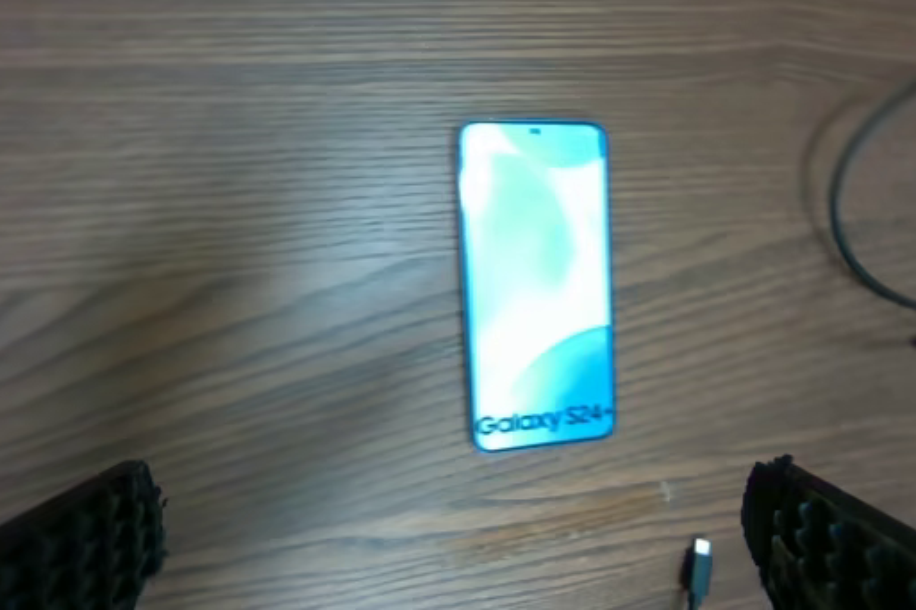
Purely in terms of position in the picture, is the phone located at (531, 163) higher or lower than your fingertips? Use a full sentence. The phone located at (531, 163) is higher in the picture.
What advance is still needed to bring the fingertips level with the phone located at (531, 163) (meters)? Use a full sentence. In the gripper's forward direction, the gap from the tips to the phone located at (531, 163) measures 0.206 m.
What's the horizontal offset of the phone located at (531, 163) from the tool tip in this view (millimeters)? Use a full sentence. To line the gripper up with the phone located at (531, 163), it needs to move 43 mm right.
